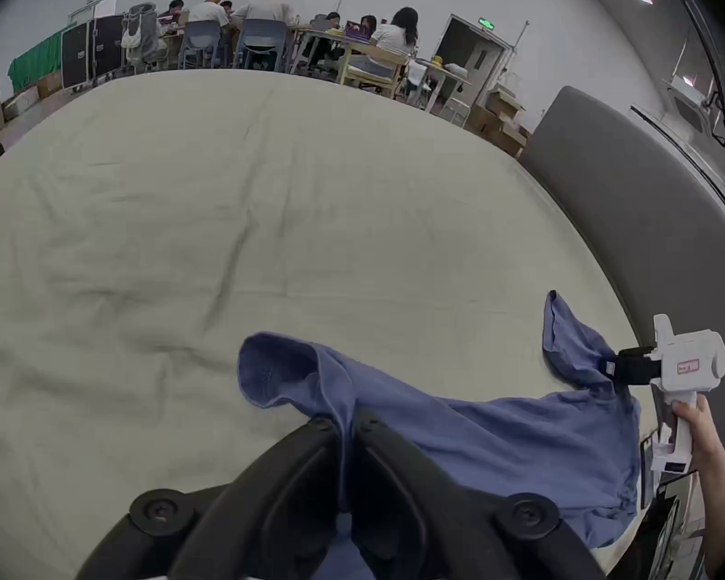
Question: Say whether the point at (455, 140) sits closer to the lens than the point at (304, 123) does.
Answer: no

Question: Out of the point at (294, 301) and the point at (554, 191), which is closer in?
Answer: point at (294, 301)

Question: Can you tell how far the point at (529, 104) is from the camera? Report lengths in m. Round it.
Answer: 4.48

Question: How much distance separates the camera from the point at (375, 203)? Report lengths in m. Round it.
Answer: 0.34

Question: How far back from the lens is the point at (281, 172)? Report lengths in m. Round it.
Answer: 0.32

Question: Say how far the point at (281, 172) is from the point at (294, 301). Report lengths in m. Round it.
Answer: 0.21

